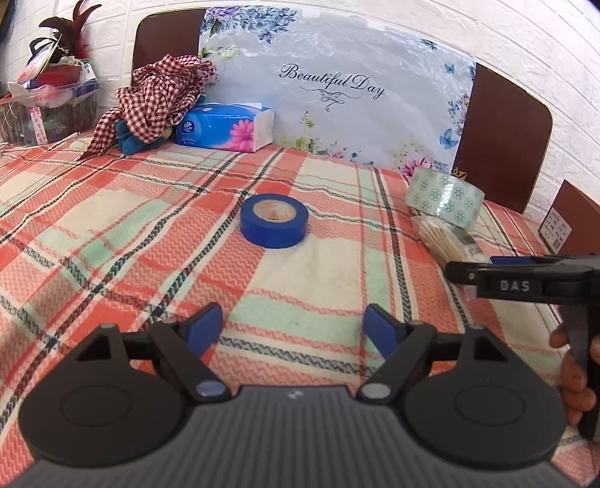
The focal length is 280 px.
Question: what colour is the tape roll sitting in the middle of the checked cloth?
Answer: The tape roll is blue.

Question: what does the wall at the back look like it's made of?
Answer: White-painted brick

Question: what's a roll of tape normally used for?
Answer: It's used for sticking, sealing or wrapping things.

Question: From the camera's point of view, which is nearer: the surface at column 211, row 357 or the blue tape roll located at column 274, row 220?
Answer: surface at column 211, row 357

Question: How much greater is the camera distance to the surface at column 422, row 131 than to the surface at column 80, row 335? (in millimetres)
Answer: 295

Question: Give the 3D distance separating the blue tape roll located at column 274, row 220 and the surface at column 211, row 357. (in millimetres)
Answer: 122

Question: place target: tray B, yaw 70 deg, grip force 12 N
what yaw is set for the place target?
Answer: The yaw is set to 70 deg.

